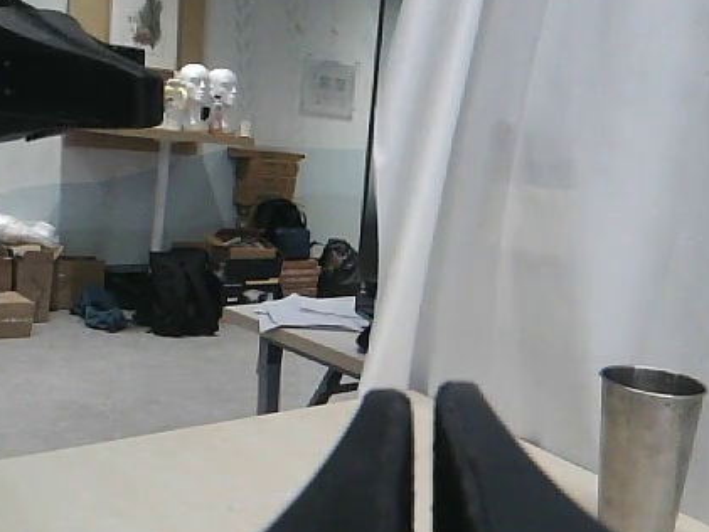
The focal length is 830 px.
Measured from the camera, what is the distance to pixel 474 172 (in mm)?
1004

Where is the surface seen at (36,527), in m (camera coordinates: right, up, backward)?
(-0.255, -0.211, -0.690)

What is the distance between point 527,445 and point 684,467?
0.267m

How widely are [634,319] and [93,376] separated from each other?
313.0cm

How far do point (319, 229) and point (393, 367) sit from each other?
410.2 cm

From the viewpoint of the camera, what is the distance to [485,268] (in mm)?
1004

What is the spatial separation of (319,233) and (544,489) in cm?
511.0

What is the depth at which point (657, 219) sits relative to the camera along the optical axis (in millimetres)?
815

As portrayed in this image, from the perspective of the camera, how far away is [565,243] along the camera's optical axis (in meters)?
0.904

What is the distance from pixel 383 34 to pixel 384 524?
520.0 cm

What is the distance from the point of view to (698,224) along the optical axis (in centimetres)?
78.3

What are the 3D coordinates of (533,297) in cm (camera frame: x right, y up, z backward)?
(20.6, -3.6, -94.8)

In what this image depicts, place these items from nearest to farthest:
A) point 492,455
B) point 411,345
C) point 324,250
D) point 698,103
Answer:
point 492,455 → point 698,103 → point 411,345 → point 324,250

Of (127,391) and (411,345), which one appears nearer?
(411,345)

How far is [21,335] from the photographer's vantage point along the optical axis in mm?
4191

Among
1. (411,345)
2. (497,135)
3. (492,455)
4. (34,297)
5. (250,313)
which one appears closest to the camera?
(492,455)

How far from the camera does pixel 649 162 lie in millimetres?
819

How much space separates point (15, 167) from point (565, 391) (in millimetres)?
4095

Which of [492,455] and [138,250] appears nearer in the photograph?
[492,455]

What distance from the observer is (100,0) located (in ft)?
14.329

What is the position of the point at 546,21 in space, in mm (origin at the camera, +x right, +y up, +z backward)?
(212, 270, -906)

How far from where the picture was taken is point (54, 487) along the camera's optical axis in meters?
0.766

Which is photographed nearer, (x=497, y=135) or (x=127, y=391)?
(x=497, y=135)
